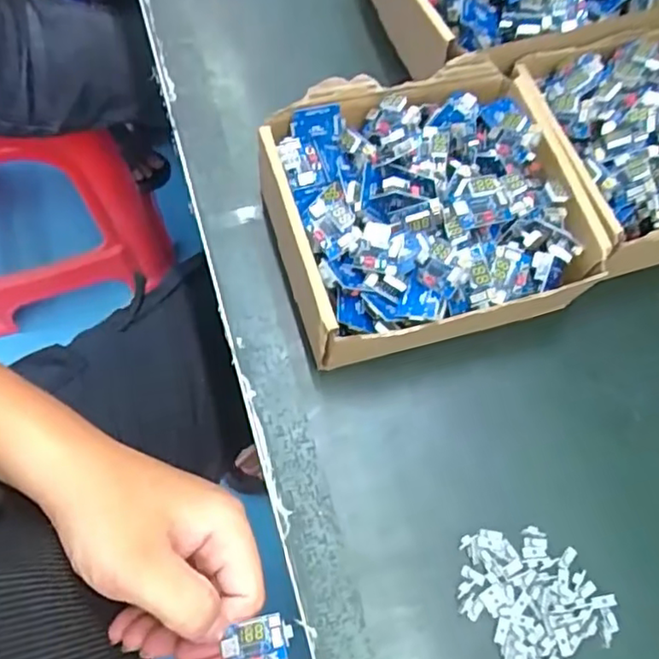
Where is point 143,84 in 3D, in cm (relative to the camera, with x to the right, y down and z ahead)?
(-24.0, -31.8, 80.8)

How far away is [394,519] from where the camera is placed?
1.059ft

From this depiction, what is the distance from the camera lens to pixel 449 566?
0.314 m

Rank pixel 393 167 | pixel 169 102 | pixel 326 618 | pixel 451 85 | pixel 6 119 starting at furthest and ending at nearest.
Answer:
pixel 6 119 → pixel 169 102 → pixel 451 85 → pixel 393 167 → pixel 326 618

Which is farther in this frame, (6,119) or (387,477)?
(6,119)

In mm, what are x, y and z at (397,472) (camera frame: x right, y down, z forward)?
(36, 76, 333)

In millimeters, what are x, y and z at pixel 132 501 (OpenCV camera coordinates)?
(-94, 82, 297)

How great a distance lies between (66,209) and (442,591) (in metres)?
1.327

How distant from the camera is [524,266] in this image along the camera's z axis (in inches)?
13.24

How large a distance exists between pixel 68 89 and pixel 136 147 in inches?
15.20

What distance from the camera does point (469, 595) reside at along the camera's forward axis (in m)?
0.308

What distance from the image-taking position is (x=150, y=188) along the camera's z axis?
1167mm

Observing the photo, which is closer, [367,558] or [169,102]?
[367,558]

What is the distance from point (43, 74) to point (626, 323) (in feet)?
2.384

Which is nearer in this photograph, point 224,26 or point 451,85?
point 451,85

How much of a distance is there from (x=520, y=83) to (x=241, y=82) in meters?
0.192

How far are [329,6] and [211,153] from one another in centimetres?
17.0

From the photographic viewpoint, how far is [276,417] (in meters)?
0.340

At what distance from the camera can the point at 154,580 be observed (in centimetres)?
27.5

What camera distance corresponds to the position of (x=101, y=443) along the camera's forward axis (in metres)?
0.319

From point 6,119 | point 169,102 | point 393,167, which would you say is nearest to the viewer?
point 393,167

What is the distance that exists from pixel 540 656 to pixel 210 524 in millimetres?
170

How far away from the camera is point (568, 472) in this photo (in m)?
0.341
